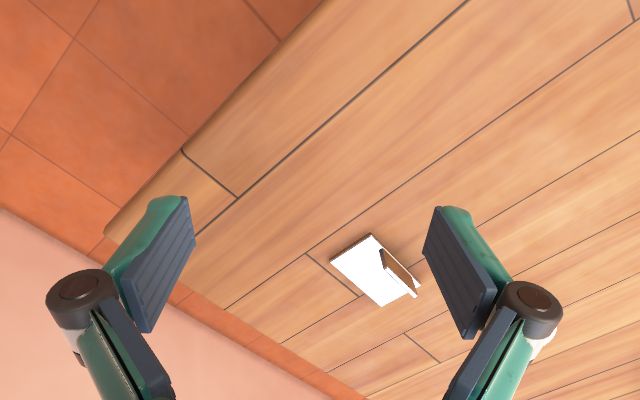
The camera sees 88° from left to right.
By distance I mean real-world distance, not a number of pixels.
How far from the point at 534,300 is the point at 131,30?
106.3 centimetres

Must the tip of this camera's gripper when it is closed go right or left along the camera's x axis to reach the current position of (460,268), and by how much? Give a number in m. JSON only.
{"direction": "right", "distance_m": 0.049}

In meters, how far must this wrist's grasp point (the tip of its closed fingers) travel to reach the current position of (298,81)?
0.15

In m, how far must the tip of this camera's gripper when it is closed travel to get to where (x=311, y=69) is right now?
0.15

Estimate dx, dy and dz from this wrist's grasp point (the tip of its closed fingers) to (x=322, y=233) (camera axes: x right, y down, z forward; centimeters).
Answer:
(0.6, 2.3, 19.0)

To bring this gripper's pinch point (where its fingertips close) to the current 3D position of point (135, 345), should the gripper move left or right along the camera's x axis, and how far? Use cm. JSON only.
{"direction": "left", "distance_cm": 3.8}

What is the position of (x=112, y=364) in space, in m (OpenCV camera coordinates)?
(-0.047, 0.037, 0.075)

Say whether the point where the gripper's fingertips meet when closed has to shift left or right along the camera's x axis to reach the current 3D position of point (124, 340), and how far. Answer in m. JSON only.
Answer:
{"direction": "left", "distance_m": 0.041}

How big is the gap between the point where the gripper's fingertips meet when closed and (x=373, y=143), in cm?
15.9

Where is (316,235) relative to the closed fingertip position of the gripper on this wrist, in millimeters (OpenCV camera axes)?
(0, 25, 192)

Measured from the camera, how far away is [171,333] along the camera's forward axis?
1.36 m

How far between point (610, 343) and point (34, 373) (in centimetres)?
136.5

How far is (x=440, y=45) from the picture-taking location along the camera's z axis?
9.31 inches

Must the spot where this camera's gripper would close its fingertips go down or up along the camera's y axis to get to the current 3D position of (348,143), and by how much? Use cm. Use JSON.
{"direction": "up", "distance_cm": 5.7}

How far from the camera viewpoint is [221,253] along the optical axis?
33.8 centimetres

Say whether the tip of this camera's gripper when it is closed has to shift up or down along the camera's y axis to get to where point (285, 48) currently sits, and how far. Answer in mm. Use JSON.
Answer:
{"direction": "up", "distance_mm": 119}

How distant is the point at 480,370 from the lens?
0.242ft

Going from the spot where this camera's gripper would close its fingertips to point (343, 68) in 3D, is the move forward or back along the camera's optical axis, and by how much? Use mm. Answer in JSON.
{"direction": "forward", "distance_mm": 108}

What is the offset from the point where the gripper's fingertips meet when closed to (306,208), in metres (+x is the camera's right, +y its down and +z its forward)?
(-0.009, -0.002, 0.174)

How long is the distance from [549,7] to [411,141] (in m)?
0.12
